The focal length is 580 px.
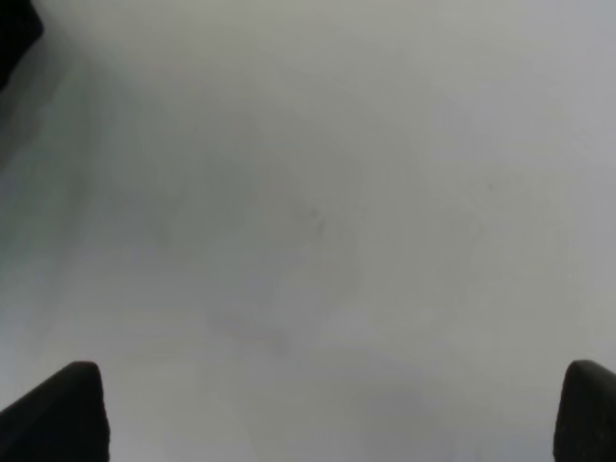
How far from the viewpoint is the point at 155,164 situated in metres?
0.20

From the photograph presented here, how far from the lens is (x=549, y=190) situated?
0.731 ft

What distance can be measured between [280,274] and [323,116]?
5.8cm

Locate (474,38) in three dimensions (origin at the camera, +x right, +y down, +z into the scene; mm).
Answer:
(60, -71, 214)

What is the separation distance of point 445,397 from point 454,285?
0.04 m

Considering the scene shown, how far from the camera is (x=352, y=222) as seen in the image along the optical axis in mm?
212

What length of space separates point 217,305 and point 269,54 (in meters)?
0.09

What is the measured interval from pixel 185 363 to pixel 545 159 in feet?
0.50

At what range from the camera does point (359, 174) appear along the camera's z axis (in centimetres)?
21.1

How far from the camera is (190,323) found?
0.20m

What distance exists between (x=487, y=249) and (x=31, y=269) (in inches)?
6.32

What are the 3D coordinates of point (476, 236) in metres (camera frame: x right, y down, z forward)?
(0.062, 0.001, 0.219)

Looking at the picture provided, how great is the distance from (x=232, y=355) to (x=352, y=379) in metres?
0.04

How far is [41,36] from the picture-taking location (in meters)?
0.19

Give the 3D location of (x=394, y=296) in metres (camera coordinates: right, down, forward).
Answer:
(0.031, 0.023, 0.215)

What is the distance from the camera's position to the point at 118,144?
0.20 meters

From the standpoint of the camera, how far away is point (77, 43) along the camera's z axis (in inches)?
7.61

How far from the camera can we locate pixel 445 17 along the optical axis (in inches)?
8.35
